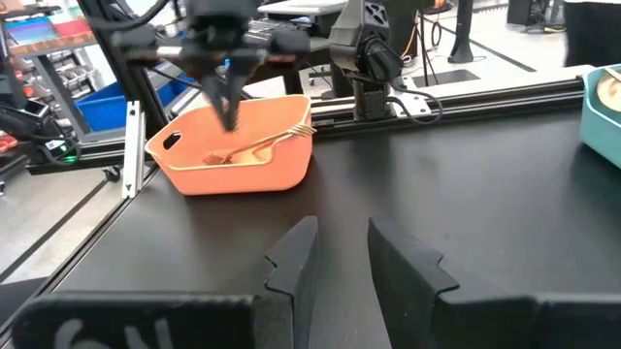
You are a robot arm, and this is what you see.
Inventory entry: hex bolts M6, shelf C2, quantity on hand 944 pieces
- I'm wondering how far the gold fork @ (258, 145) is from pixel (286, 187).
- Straight line: 12.2 centimeters.
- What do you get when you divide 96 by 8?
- 96 divided by 8 is 12.
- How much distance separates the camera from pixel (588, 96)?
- 35.0 centimeters or so.
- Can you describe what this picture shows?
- A robot gripper's open dark jaws face a black tabletop with an orange basket holding a fork-like utensil, a teal container at the right, and robot equipment and workshop clutter behind.
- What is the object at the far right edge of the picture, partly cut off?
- A teal container
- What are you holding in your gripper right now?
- Nothing, it's empty
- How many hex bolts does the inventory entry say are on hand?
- The entry lists 944 pieces on hand.
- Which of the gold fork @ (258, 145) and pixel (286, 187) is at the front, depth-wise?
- Pretty sure it's pixel (286, 187).
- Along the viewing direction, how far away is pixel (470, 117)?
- Roughly 48.1 centimeters.
